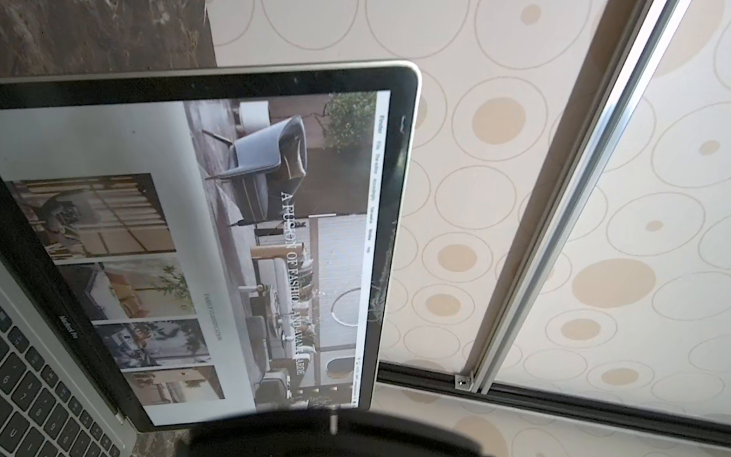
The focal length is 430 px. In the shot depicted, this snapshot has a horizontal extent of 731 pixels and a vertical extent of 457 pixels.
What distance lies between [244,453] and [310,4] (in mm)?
468

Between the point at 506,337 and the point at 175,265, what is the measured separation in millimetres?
626

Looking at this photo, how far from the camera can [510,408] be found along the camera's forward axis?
2.868ft

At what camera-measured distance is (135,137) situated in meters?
0.18

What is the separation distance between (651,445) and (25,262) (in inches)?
40.22

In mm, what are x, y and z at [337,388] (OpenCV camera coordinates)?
(-25, 123, 351)

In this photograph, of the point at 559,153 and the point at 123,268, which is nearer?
the point at 123,268

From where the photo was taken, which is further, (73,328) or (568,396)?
(568,396)

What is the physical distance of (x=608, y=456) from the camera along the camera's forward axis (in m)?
0.84

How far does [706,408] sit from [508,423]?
340 millimetres

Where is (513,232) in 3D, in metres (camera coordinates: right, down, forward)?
(0.205, 0.005, 0.634)

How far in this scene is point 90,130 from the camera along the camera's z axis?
173 mm

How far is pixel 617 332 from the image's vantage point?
73.2cm

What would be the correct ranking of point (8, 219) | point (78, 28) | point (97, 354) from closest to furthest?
point (8, 219) → point (78, 28) → point (97, 354)

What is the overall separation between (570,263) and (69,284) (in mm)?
622

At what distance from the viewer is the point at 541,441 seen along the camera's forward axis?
851 millimetres

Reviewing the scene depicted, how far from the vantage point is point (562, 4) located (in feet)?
1.44

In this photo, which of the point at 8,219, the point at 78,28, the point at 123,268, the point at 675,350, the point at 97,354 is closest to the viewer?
the point at 8,219

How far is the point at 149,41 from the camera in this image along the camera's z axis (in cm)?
32.6

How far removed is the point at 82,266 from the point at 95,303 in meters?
0.03

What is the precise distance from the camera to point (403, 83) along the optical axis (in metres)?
0.18

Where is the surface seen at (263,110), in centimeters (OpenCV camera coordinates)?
(-4.4, -4.7, 18.1)
